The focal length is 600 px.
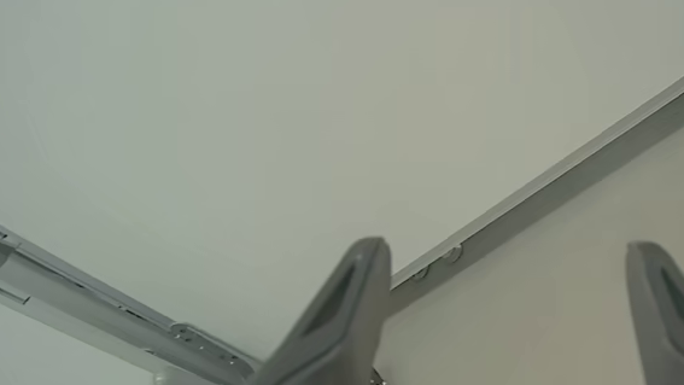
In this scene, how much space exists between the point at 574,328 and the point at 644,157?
0.277 metres

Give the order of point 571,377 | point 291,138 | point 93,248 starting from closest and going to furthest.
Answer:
point 571,377 < point 291,138 < point 93,248

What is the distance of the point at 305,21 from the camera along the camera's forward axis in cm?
72.5

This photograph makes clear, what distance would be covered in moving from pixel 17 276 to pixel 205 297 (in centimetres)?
24.8

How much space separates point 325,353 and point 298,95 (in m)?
0.714

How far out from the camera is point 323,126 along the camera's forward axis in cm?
80.4

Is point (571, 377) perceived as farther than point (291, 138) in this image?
No

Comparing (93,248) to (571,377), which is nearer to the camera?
(571,377)

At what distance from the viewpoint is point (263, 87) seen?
0.780m

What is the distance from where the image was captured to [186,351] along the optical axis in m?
1.040

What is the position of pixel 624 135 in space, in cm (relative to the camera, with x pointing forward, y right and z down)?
(84.3, 42.1, -9.2)

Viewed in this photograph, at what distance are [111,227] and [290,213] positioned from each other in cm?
25.6

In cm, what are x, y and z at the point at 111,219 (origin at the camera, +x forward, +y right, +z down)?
(93.2, -31.9, 4.1)

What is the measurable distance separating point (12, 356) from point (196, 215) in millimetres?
281

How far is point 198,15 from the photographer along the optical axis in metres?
0.734

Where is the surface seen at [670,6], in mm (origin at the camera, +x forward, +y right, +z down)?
(656, 382, -225)

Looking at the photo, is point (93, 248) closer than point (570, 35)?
No

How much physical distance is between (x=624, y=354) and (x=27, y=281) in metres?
0.808

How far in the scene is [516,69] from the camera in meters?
0.725

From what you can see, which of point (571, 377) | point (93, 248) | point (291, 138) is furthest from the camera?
point (93, 248)

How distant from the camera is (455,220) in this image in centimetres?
87.2

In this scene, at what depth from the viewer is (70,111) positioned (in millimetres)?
825

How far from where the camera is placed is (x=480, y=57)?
722 mm
